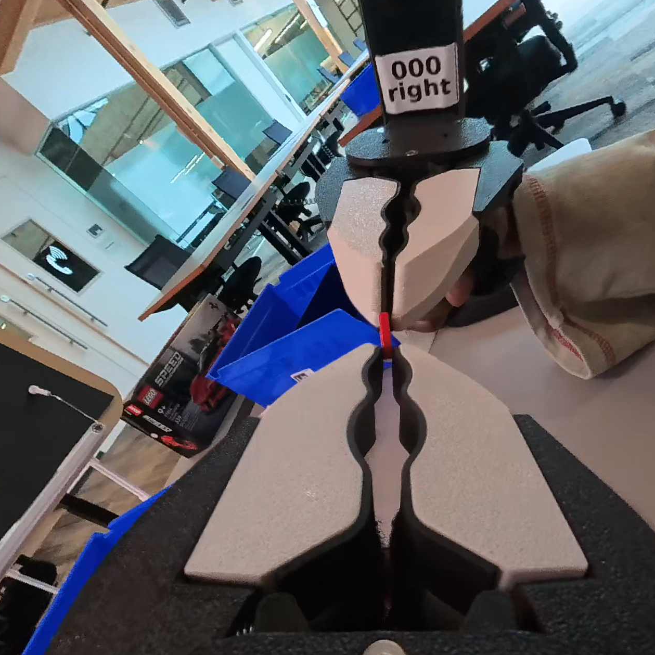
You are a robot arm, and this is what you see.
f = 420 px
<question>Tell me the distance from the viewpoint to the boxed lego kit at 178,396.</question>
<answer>0.72 metres.</answer>
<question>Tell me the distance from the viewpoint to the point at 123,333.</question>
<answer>5.25 metres.</answer>
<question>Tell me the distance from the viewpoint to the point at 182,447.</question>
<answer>0.73 metres.</answer>
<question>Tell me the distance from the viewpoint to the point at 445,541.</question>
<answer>0.06 metres.</answer>
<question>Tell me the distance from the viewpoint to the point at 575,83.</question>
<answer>2.45 metres.</answer>
